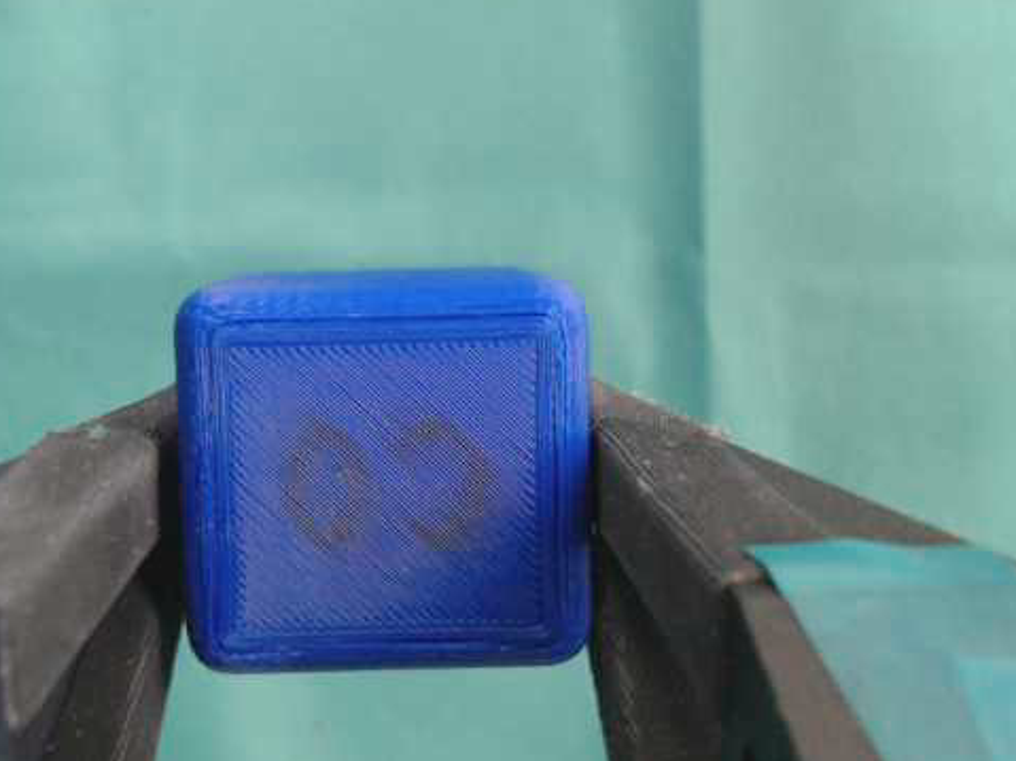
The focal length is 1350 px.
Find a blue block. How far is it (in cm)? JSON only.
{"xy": [384, 467], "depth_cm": 14.2}
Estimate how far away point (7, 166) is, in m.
0.43
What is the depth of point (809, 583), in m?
0.10
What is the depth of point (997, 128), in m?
0.43
